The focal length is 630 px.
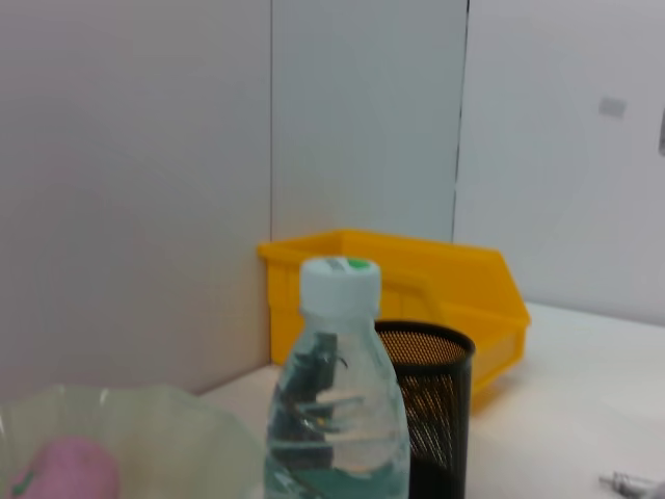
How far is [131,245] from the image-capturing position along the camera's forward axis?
0.479m

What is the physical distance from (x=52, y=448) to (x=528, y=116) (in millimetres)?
721

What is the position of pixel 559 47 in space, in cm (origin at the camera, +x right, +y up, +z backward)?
(30.2, 26.4, -82.4)

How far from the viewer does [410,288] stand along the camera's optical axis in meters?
0.500

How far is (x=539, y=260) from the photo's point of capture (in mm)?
877

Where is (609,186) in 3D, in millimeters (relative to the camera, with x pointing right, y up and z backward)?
(363, 83, -815)

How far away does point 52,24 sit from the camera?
40.7cm

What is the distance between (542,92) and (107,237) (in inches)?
24.38

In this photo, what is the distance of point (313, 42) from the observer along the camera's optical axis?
2.044 ft

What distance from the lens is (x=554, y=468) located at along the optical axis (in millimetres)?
448

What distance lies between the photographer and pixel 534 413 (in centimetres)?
53.6

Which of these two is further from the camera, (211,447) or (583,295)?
(583,295)

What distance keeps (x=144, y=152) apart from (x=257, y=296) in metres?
0.186

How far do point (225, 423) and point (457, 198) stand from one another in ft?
2.064

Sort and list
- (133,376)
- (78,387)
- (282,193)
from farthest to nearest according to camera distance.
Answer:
(282,193), (133,376), (78,387)

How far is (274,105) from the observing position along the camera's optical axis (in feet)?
1.935

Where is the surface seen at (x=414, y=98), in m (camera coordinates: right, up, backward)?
(0.111, 0.193, -0.794)

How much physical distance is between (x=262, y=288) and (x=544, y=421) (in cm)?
27.5

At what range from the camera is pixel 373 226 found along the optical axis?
75.9 centimetres

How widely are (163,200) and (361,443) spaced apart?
0.319 m

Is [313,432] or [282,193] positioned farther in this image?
[282,193]

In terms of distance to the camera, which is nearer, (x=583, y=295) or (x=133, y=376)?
(x=133, y=376)

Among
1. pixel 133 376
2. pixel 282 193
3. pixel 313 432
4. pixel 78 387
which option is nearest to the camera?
pixel 313 432
